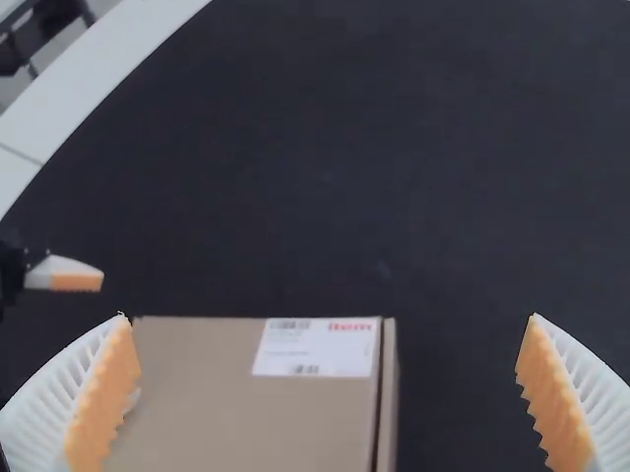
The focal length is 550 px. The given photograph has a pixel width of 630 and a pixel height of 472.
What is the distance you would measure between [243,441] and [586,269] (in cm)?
31.9

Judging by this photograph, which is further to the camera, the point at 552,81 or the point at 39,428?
the point at 552,81

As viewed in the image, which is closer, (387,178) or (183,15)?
(387,178)

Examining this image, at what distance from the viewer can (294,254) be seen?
487mm

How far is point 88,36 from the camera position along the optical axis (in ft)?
2.808

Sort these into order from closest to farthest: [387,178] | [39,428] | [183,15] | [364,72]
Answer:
[39,428]
[387,178]
[364,72]
[183,15]

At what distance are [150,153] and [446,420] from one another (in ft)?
1.457

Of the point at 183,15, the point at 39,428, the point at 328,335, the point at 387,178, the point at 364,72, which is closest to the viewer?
the point at 39,428

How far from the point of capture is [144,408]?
1.064ft

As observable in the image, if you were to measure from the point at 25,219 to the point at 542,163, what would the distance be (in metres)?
0.606

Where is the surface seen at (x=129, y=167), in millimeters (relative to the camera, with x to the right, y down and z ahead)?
(-228, -95, 599)

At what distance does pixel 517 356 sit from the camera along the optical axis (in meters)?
0.394

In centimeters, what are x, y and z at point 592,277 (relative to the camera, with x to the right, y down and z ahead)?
(23.5, 2.6, 41.9)

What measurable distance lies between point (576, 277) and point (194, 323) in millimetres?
314

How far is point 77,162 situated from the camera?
62.8 cm

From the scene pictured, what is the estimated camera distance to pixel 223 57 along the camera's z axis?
0.701m

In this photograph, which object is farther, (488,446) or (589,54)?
(589,54)

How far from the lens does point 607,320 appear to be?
0.394 meters

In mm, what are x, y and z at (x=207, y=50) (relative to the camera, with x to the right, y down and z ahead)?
(-166, -285, 722)

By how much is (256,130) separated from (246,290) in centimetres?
20.9

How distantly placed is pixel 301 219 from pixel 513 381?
245mm

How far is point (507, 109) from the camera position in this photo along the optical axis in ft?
1.812

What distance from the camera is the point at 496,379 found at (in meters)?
0.387
